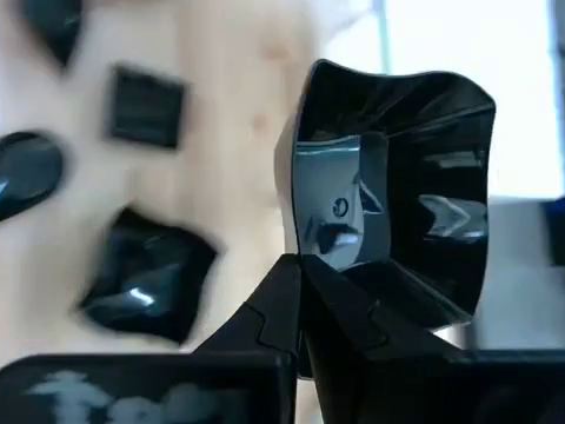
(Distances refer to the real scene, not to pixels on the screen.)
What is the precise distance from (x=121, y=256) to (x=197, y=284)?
62 millimetres

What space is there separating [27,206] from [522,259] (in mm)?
2359

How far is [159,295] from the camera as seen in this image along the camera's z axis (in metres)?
0.29

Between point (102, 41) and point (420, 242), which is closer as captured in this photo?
point (420, 242)

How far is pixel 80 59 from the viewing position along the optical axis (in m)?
0.29

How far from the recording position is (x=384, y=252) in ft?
0.56

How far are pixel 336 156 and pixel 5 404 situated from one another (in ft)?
0.46

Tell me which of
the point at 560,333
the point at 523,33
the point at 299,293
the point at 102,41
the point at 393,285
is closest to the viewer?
the point at 299,293

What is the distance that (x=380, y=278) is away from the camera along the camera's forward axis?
0.527 ft

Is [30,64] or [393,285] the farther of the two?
[30,64]

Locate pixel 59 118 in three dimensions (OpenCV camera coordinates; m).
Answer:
(-0.168, -0.070, 0.282)

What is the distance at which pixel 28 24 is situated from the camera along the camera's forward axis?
275 millimetres

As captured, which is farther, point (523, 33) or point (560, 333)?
point (560, 333)

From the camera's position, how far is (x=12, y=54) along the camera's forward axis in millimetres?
270

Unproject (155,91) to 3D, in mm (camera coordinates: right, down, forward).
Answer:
(-107, -102, 322)

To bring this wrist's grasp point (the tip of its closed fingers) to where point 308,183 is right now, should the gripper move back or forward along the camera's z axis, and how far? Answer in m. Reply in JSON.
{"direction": "forward", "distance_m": 0.044}

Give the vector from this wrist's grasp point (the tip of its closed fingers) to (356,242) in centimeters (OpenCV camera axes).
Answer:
(2.3, -0.6, 5.4)

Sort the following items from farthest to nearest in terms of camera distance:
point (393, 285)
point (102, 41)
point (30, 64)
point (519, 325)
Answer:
point (519, 325) > point (102, 41) > point (30, 64) > point (393, 285)

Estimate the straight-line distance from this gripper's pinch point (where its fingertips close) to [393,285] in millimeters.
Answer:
63

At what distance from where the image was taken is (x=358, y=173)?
165 millimetres

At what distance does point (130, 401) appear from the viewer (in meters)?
0.04

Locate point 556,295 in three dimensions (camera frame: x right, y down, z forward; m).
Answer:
(1.601, 0.486, 2.262)

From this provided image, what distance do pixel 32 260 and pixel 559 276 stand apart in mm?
2757

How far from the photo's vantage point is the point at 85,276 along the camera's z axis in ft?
0.93

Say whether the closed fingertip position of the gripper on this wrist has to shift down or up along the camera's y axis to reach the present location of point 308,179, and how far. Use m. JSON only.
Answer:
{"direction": "up", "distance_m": 0.031}

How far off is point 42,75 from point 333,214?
255mm
